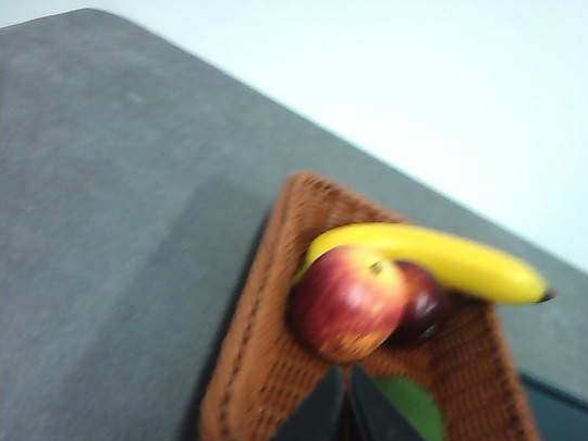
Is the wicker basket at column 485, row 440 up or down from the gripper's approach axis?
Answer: Shift down.
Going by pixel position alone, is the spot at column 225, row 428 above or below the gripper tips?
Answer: In the picture, the spot at column 225, row 428 is below the gripper tips.
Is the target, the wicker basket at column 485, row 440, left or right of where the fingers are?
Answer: Right for the wicker basket at column 485, row 440.
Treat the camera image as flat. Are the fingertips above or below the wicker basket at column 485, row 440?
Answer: In the camera image, the fingertips are above the wicker basket at column 485, row 440.
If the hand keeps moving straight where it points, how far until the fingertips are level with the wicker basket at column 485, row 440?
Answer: Approx. 0.148m.
